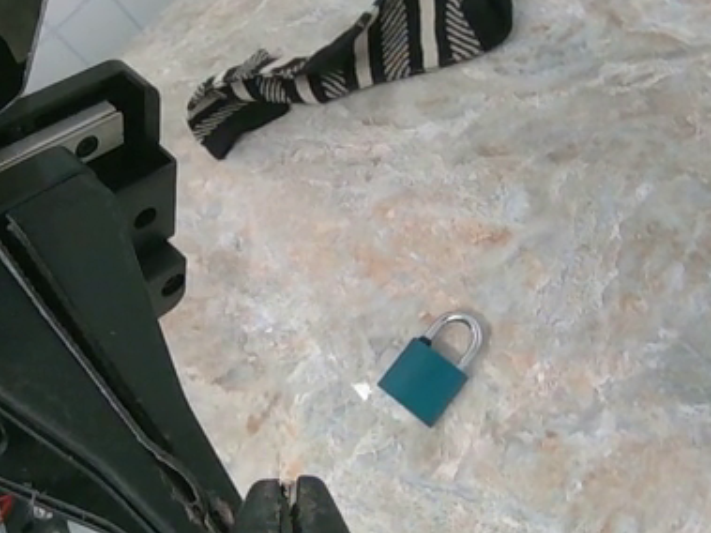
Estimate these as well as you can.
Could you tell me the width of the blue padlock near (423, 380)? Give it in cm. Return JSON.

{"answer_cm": 3.6}

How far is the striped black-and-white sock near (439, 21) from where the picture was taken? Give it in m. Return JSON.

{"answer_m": 0.506}

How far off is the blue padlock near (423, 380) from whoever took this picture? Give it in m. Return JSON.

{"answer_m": 0.395}

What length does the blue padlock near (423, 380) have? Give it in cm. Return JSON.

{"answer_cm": 6.2}

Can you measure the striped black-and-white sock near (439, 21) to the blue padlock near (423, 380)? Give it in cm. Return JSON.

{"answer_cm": 25.5}

